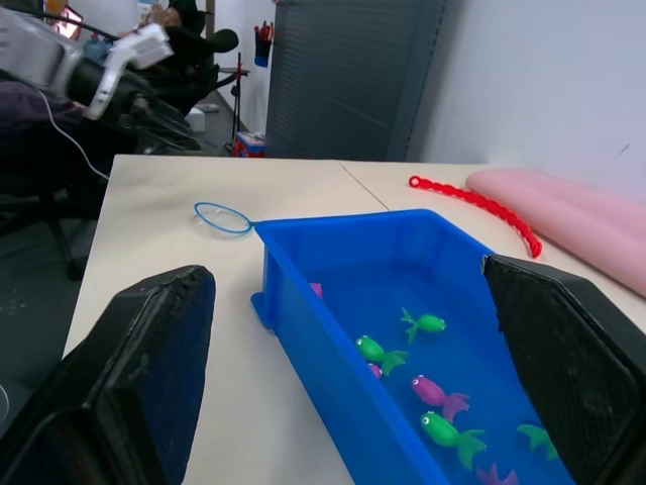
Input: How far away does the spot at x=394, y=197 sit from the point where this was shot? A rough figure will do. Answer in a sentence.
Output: It's 0.66 m away.
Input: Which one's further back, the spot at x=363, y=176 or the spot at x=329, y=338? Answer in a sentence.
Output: The spot at x=363, y=176 is further.
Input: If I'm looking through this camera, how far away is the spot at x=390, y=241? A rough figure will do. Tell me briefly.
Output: Approximately 0.38 m.
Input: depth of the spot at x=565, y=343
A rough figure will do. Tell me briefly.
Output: About 0.07 m from the camera.
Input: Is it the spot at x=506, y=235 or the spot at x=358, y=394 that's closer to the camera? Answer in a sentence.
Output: Pretty sure it's the spot at x=358, y=394.
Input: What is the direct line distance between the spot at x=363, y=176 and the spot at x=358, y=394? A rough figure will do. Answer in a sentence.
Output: I get 0.56 m.
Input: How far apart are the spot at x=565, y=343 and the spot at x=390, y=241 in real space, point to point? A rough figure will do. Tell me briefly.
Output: ~0.31 m
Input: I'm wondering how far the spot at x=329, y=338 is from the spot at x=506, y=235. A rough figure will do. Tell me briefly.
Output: approx 0.46 m
